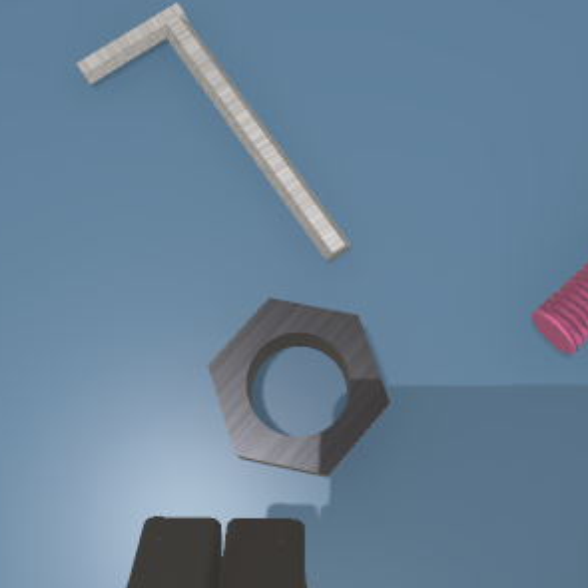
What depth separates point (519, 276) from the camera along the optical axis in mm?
203

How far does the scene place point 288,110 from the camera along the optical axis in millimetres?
213

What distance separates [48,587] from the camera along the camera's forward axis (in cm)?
19.0

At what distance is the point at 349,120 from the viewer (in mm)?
212

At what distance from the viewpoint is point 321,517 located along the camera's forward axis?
0.630 ft

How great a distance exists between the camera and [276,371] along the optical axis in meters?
0.199

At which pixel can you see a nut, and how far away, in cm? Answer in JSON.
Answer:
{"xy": [280, 335], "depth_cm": 18.4}
